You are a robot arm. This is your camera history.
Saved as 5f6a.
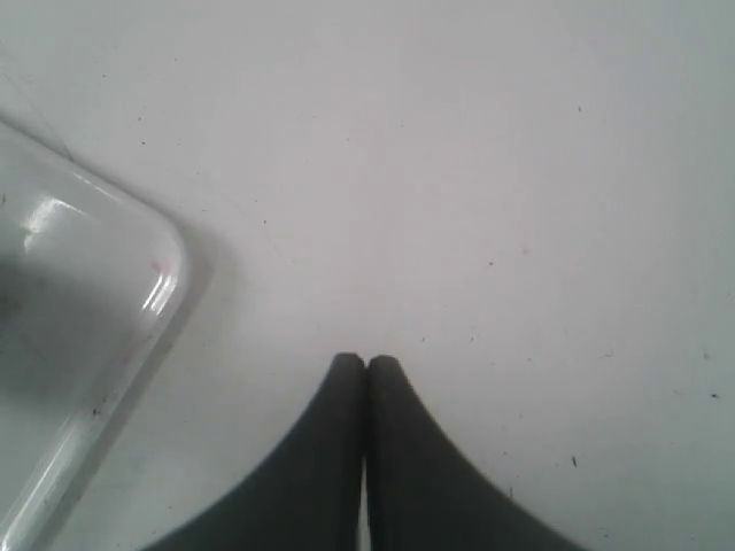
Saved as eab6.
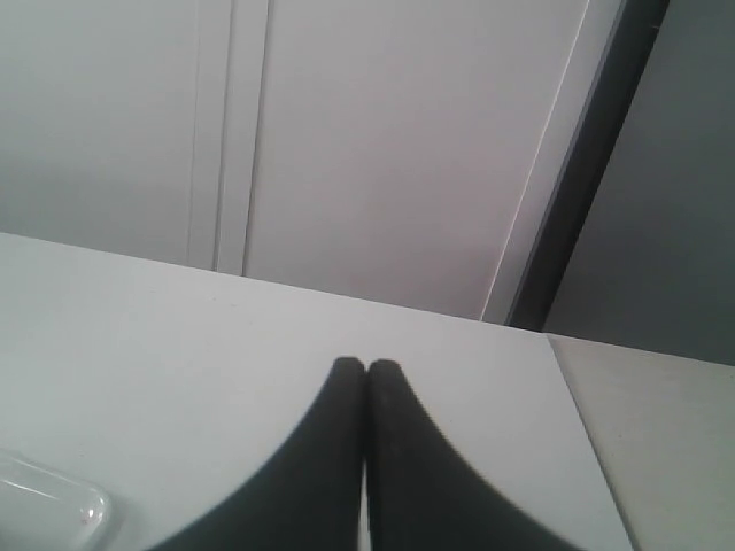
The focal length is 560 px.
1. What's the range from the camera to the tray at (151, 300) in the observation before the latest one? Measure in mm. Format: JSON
{"value_mm": 284}
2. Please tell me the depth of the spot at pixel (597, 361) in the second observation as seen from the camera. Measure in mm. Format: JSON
{"value_mm": 754}
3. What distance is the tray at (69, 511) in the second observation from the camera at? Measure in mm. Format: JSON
{"value_mm": 428}
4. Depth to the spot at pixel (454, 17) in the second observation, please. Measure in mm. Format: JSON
{"value_mm": 942}
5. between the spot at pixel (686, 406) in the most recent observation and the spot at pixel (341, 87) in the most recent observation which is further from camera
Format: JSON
{"value": "spot at pixel (341, 87) in the most recent observation"}
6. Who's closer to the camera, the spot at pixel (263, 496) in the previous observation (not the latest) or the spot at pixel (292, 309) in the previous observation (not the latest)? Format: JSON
{"value": "spot at pixel (263, 496) in the previous observation (not the latest)"}
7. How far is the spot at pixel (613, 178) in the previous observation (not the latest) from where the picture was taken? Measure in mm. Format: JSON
{"value_mm": 294}
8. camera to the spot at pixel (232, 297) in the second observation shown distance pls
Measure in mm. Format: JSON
{"value_mm": 723}
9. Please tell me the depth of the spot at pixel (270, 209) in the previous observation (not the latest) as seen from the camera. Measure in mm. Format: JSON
{"value_mm": 292}
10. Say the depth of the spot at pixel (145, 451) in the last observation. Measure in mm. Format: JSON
{"value_mm": 492}
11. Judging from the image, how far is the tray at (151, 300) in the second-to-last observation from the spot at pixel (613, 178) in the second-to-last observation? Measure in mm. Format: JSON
{"value_mm": 243}
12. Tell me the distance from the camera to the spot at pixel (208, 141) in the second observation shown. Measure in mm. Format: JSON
{"value_mm": 1068}
